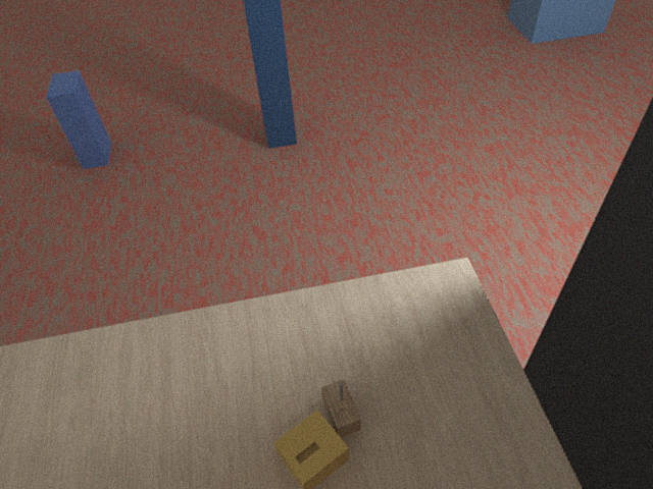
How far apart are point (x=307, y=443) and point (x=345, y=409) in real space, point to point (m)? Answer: 0.070
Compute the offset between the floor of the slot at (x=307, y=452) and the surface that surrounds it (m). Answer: 0.012
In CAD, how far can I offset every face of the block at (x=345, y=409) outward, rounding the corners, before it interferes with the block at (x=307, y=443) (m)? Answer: 0.005
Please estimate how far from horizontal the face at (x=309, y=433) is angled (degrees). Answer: 0
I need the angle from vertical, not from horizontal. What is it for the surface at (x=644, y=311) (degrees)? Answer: 0
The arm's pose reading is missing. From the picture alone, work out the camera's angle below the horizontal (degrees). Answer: 49
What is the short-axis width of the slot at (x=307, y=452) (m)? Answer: 0.011
